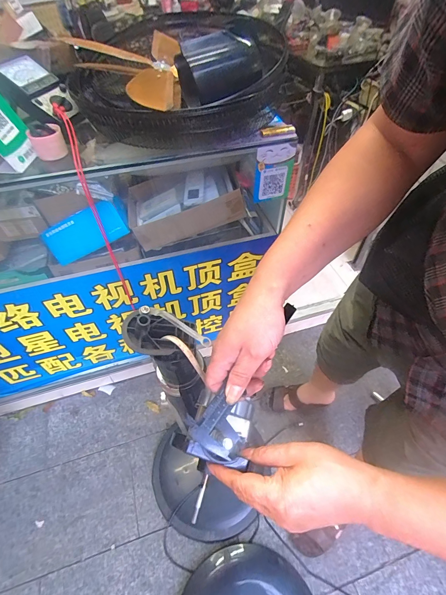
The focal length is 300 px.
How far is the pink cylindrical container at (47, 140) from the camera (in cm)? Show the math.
Opposite edges: (42, 126), (56, 161)
Real span ≈ 8.3 cm
Span in the image = √((56 − 42)² + (161 − 126)²) = 38 px
Depth = focal length × real span ÷ span in the image = 300 × 8.3 ÷ 38 = 65.5 cm
